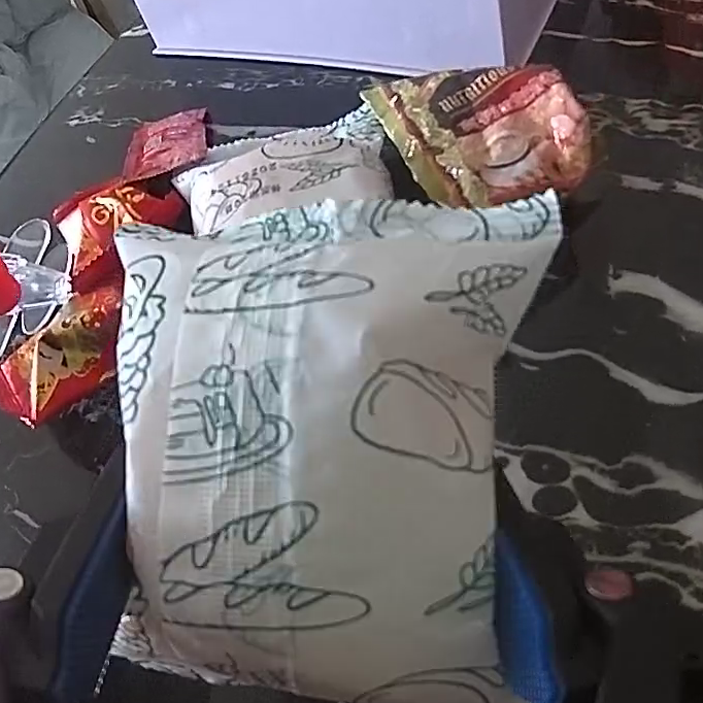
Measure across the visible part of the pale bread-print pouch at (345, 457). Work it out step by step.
True size ≈ 5.6 cm
Edge pixels: (128, 457), (492, 457)
Size in the image = 492 − 128 = 364 px
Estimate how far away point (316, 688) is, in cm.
8.3
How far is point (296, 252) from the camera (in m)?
0.10
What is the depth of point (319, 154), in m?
0.21
